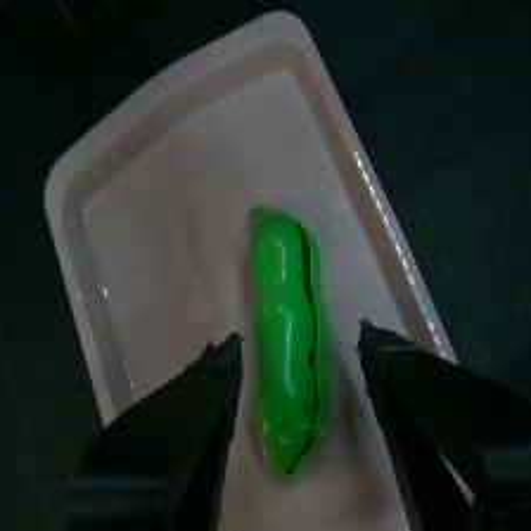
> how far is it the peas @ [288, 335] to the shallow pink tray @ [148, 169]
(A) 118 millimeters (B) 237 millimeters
(A) 118 millimeters
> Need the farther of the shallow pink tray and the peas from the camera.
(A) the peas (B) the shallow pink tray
(B) the shallow pink tray
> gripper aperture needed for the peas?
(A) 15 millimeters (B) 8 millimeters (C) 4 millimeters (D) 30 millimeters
(D) 30 millimeters
